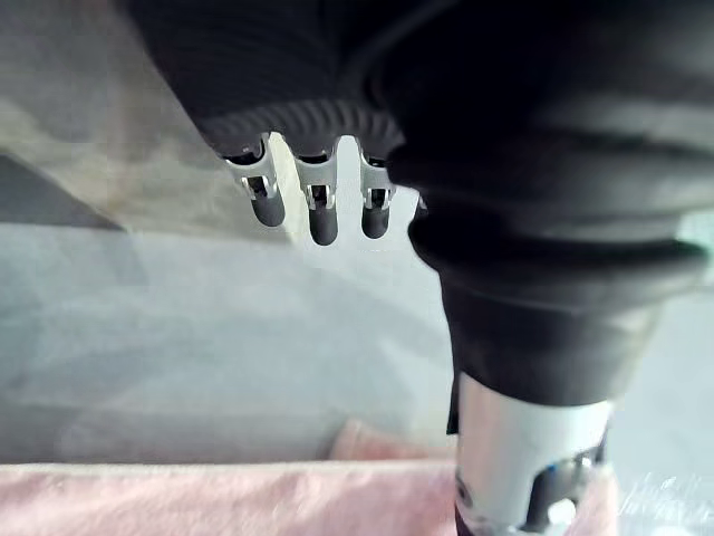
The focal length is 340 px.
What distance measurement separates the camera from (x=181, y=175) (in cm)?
20.8

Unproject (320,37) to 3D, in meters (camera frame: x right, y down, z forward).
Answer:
(-0.008, -0.041, 0.057)

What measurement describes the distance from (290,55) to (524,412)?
81mm

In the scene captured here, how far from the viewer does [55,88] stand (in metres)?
0.098

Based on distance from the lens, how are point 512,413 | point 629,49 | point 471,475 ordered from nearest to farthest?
1. point 629,49
2. point 512,413
3. point 471,475

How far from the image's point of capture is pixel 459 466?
0.323ft

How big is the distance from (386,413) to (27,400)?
0.877 feet

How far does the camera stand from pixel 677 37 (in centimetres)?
4.2

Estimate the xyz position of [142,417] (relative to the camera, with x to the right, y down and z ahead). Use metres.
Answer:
(-0.164, 0.100, 0.246)

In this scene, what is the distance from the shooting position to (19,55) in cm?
8.5

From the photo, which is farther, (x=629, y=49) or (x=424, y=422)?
(x=424, y=422)

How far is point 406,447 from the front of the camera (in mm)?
244

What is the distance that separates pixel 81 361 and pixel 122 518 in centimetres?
11.6

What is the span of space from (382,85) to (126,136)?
0.111 metres

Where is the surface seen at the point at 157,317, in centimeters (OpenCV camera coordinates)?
(-16.3, 2.9, 26.4)

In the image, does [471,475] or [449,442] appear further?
[449,442]

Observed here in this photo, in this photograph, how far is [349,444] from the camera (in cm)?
24.5

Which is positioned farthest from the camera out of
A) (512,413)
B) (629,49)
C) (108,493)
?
(108,493)

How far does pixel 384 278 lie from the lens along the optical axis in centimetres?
27.4

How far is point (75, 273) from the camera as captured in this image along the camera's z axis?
271mm

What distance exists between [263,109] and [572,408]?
0.296 ft

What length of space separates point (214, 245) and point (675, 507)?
388 mm

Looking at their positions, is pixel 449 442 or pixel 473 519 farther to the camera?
pixel 449 442
